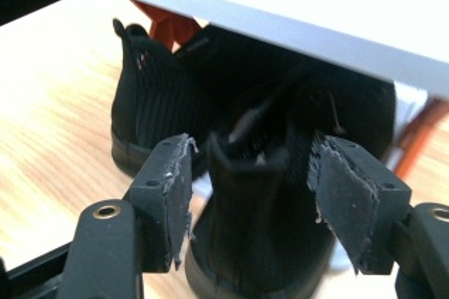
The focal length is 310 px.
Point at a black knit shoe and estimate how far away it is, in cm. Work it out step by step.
Pixel: (161, 109)
Edge pixels: (115, 98), (212, 99)
Size in pixels = sqrt((212 - 115)**2 + (99 - 98)**2) = 97 px
Physical size ~ 7.0 cm
Depth = focal length * physical size / size in pixels = 310 * 7.0 / 97 = 22.4 cm
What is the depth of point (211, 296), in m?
0.190
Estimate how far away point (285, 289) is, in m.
0.180
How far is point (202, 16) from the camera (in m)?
0.130
